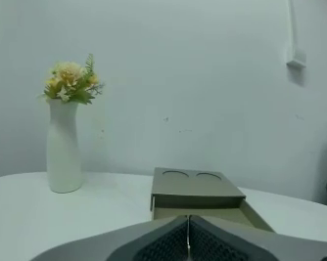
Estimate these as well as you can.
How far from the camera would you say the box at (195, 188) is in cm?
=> 35.2
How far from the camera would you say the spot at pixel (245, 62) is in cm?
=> 50.2
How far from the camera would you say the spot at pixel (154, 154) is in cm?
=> 54.6
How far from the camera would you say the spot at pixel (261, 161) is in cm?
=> 51.4
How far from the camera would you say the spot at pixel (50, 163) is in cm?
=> 33.5
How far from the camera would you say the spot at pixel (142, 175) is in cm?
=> 52.6
